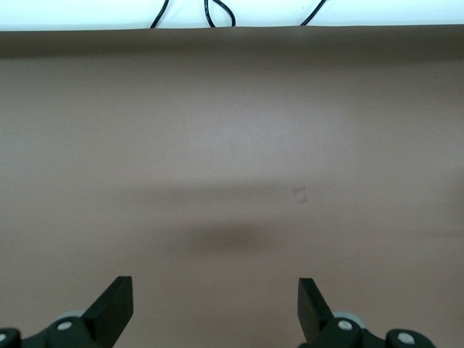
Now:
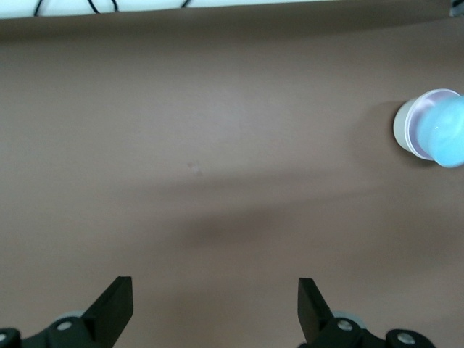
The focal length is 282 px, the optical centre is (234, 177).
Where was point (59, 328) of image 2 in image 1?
on the gripper
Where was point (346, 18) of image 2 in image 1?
out of view
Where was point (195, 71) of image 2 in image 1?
[310, 92]
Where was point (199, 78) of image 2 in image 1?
[313, 100]
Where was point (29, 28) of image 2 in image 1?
[144, 40]
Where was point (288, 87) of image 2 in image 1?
[407, 115]
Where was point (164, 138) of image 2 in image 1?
[271, 161]
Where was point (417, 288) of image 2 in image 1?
out of view
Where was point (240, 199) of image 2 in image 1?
[345, 231]
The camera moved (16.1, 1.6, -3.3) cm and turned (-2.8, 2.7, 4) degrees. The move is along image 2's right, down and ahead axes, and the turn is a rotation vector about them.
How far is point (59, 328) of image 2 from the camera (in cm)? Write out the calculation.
In image 1: it moves with the camera, so can't triangulate
Depth: about 10.2 cm
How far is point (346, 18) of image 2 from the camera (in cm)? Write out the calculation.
In image 1: out of view, so can't triangulate
Depth: about 49.5 cm
